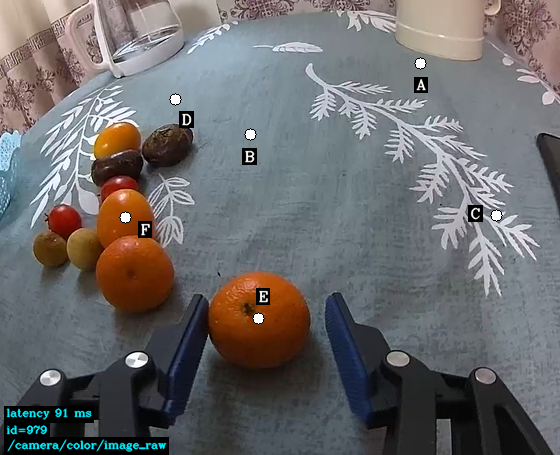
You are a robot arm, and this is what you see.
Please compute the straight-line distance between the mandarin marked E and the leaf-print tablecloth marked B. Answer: My estimate is 165 mm.
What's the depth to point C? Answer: 144 mm from the camera.
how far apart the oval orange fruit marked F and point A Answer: Close to 323 mm.
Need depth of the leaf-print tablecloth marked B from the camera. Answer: Close to 230 mm.
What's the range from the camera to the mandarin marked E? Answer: I'd estimate 103 mm.
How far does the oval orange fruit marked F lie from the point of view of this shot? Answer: Roughly 154 mm from the viewpoint.
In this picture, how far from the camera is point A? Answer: It's roughly 277 mm from the lens.
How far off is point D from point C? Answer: That's roughly 320 mm.
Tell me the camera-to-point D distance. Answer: Depth: 304 mm.
